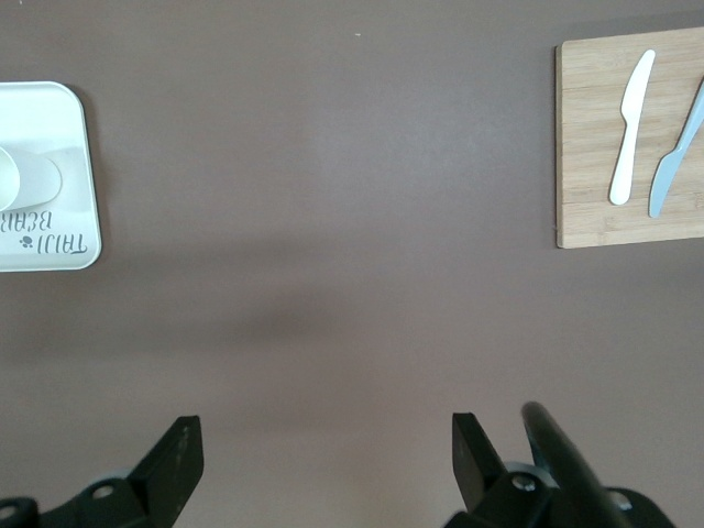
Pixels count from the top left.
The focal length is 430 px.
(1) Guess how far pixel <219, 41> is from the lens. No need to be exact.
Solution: ~49 centimeters
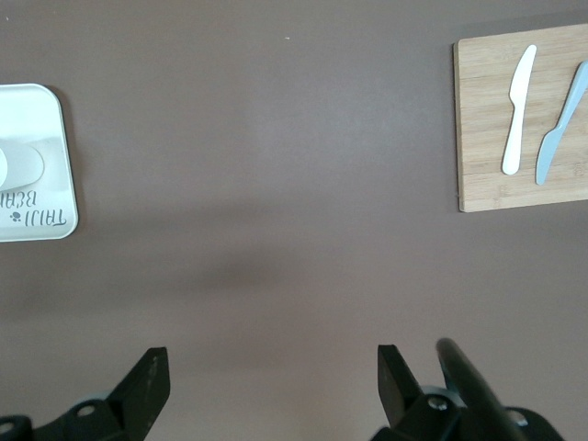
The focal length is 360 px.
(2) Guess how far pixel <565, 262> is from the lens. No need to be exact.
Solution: ~54 centimeters
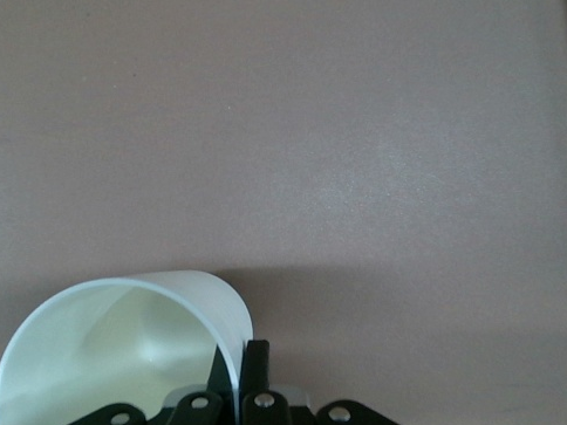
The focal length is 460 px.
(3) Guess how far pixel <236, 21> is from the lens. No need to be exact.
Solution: ~23 centimeters
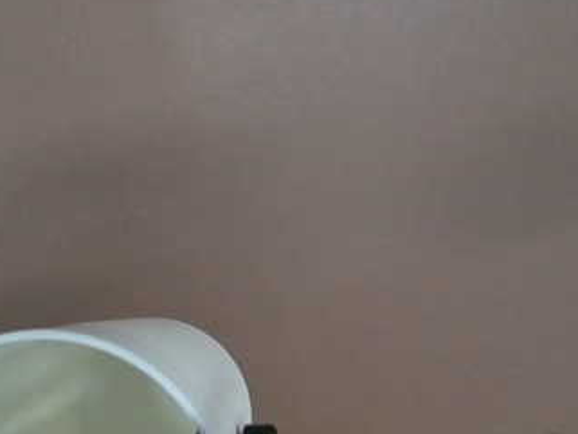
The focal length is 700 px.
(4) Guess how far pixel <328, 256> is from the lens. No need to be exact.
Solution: ~44 centimeters
